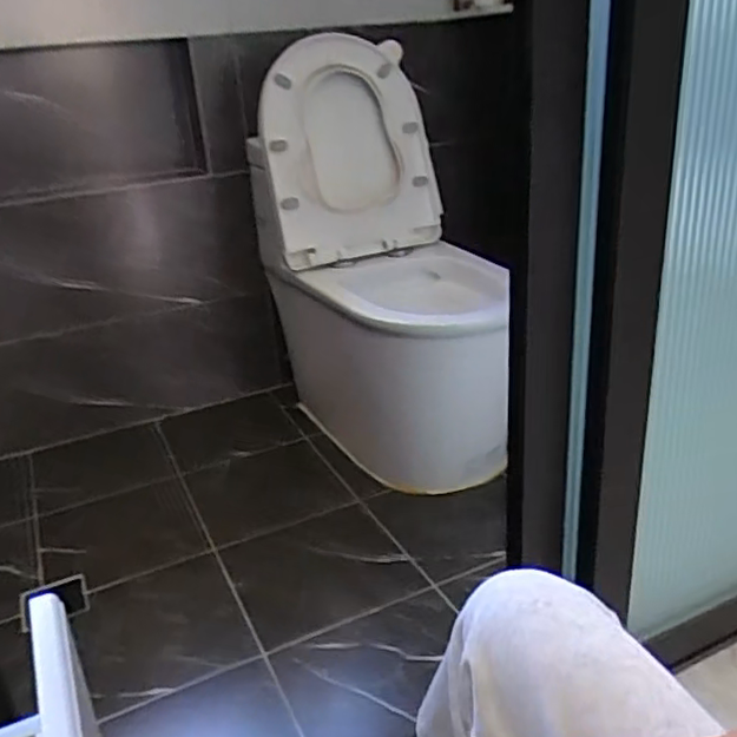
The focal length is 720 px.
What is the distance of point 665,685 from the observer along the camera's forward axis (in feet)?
1.503

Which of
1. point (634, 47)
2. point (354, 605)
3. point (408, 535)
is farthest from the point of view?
point (408, 535)

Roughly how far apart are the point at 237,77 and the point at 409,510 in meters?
1.011

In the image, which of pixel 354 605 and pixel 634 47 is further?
pixel 354 605

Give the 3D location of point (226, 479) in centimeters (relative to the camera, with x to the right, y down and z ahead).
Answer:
(-32.6, 25.6, 165.4)

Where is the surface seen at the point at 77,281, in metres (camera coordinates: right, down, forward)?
(-0.669, -0.200, 1.649)

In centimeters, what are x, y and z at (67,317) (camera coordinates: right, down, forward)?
(-70.9, -11.9, 169.3)

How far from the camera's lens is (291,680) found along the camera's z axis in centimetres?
105.5

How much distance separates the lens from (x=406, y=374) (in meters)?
1.337

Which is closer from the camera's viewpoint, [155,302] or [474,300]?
[474,300]

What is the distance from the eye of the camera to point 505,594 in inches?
20.09

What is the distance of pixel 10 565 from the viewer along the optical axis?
133.9 centimetres

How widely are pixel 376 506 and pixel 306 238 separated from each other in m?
0.592

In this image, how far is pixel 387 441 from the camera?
58.08 inches

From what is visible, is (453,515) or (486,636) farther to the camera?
(453,515)

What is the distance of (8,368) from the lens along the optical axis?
65.35 inches

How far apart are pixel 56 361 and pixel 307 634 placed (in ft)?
3.164

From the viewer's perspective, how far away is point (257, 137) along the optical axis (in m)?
1.648

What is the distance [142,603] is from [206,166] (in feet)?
3.680

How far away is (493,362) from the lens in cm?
130.2

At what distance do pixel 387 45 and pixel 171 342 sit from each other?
2.768 ft

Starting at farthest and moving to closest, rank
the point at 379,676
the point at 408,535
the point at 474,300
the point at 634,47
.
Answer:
the point at 474,300, the point at 408,535, the point at 379,676, the point at 634,47

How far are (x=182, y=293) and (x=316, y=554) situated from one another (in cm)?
79.2
